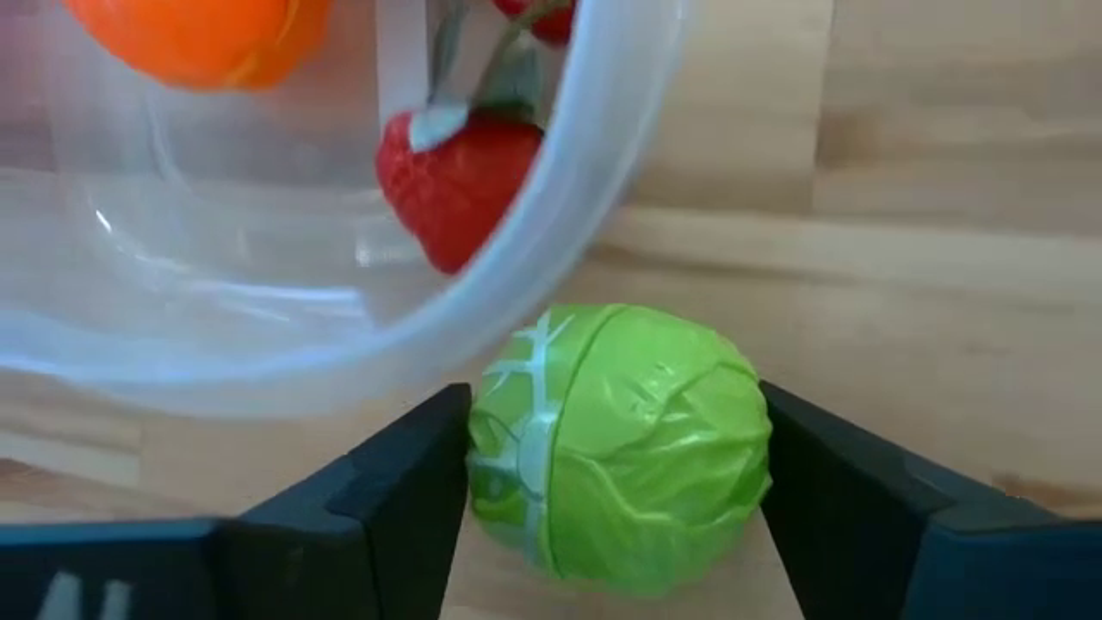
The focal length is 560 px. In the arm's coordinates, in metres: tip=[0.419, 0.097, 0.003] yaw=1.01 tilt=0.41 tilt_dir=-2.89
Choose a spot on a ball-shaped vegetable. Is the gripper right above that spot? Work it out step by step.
Ball-shaped vegetable: at (200, 43)
Going straight down, the gripper lands at: (616, 409)
Offset right in the picture ≈ -0.079 m
Offset up in the picture ≈ 0.071 m
Picture right, in the arm's axes = (cos(yaw), sin(yaw)) = (cos(1.01), sin(1.01)) = (0.532, 0.847)
Picture up, in the arm's axes = (-sin(yaw), cos(yaw)) = (-0.847, 0.532)
Move = offset right * picture right + offset up * picture up = -0.079 * (0.532, 0.847) + 0.071 * (-0.847, 0.532) = (-0.102, -0.029) m
New position = tip + move = (0.419, 0.097) + (-0.102, -0.029) = (0.317, 0.068) m
Distance to move = sqrt((-0.102)^2 + (-0.029)^2) = 0.106 m
Lined up (within 0.02 m)? 0.106 >= 0.02, so no
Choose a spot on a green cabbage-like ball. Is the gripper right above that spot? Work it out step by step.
Green cabbage-like ball: at (617, 462)
Going straight down, the gripper lands at: (616, 409)
Offset right in the picture ≈ 0.007 m
Offset up in the picture ≈ 0.000 m
Picture right, in the arm's axes = (cos(yaw), sin(yaw)) = (cos(1.01), sin(1.01)) = (0.532, 0.847)
Picture up, in the arm's axes = (-sin(yaw), cos(yaw)) = (-0.847, 0.532)
Move = offset right * picture right + offset up * picture up = 0.007 * (0.532, 0.847) + 0.000 * (-0.847, 0.532) = (0.004, 0.006) m
New position = tip + move = (0.419, 0.097) + (0.004, 0.006) = (0.423, 0.103) m
Distance to move = sqrt(0.004^2 + 0.006^2) = 0.007 m
Lined up (within 0.02 m)? 0.007 < 0.02, so yes
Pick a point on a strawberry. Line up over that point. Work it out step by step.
Strawberry: at (453, 183)
Going straight down, the gripper lands at: (616, 409)
Offset right in the picture ≈ -0.030 m
Offset up in the picture ≈ 0.044 m
Picture right, in the arm's axes = (cos(yaw), sin(yaw)) = (cos(1.01), sin(1.01)) = (0.532, 0.847)
Picture up, in the arm's axes = (-sin(yaw), cos(yaw)) = (-0.847, 0.532)
Move = offset right * picture right + offset up * picture up = -0.030 * (0.532, 0.847) + 0.044 * (-0.847, 0.532) = (-0.053, -0.002) m
New position = tip + move = (0.419, 0.097) + (-0.053, -0.002) = (0.366, 0.095) m
Distance to move = sqrt((-0.053)^2 + (-0.002)^2) = 0.053 m
Lined up before moving (within 0.02 m)? 0.053 >= 0.02, so no
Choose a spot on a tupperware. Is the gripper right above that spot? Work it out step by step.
Tupperware: at (224, 290)
Going straight down, the gripper lands at: (616, 409)
Offset right in the picture ≈ -0.103 m
Offset up in the picture ≈ 0.021 m
Picture right, in the arm's axes = (cos(yaw), sin(yaw)) = (cos(1.01), sin(1.01)) = (0.532, 0.847)
Picture up, in the arm's axes = (-sin(yaw), cos(yaw)) = (-0.847, 0.532)
Move = offset right * picture right + offset up * picture up = -0.103 * (0.532, 0.847) + 0.021 * (-0.847, 0.532) = (-0.073, -0.076) m
New position = tip + move = (0.419, 0.097) + (-0.073, -0.076) = (0.346, 0.021) m
Distance to move = sqrt((-0.073)^2 + (-0.076)^2) = 0.105 m
Lined up (within 0.02 m)? 0.105 >= 0.02, so no
